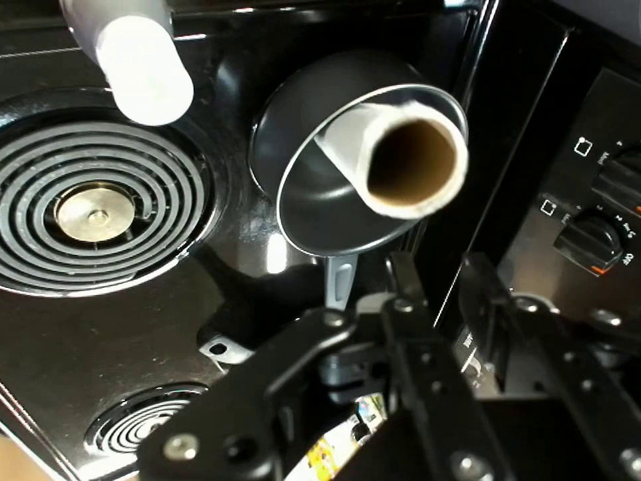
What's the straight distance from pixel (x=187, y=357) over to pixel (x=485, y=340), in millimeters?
610
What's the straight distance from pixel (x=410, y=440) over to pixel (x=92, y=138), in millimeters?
384
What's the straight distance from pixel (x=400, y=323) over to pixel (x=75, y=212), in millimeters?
392
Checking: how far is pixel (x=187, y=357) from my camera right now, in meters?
0.69
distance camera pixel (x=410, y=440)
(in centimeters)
8
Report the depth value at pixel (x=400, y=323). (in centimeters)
12
